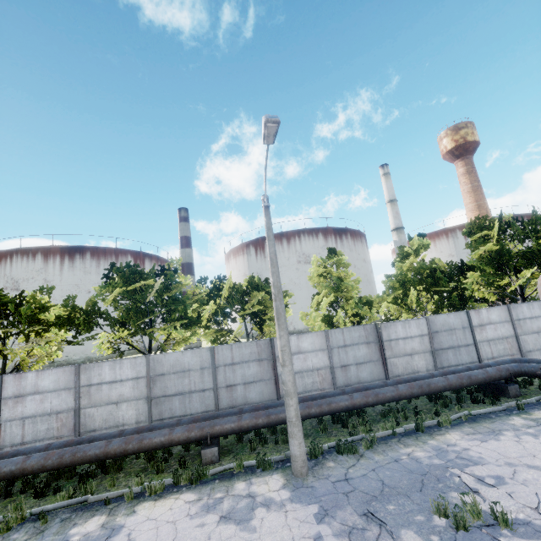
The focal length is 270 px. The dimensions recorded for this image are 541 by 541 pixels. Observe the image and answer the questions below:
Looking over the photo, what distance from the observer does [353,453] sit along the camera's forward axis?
8750 mm

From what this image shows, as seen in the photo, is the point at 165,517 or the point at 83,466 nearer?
the point at 165,517

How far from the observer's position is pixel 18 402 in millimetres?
11258

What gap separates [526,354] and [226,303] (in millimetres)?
18066

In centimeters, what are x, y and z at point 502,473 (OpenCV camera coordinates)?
(596, 523, 695)

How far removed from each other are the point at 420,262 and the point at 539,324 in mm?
9033

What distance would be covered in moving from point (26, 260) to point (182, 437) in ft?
276

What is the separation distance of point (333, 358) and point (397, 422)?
3982 mm

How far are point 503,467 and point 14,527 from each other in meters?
13.2

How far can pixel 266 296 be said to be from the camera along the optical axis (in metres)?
16.0

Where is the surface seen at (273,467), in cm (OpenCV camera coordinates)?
(9, 629, 866)

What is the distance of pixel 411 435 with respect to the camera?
31.3 ft

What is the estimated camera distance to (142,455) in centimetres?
1076

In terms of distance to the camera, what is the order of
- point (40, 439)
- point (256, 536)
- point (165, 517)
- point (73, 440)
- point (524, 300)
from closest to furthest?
point (256, 536) → point (165, 517) → point (73, 440) → point (40, 439) → point (524, 300)

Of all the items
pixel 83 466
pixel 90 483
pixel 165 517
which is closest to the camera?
pixel 165 517

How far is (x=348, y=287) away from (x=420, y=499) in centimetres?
1120

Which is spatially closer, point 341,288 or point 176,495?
point 176,495

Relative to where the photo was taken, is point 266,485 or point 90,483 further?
point 90,483

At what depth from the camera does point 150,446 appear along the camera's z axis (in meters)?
9.12

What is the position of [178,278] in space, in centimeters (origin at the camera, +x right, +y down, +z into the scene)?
(-559, 49, 1648)

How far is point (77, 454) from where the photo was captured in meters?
8.77

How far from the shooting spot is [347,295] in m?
16.1

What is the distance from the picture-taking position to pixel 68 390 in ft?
38.2
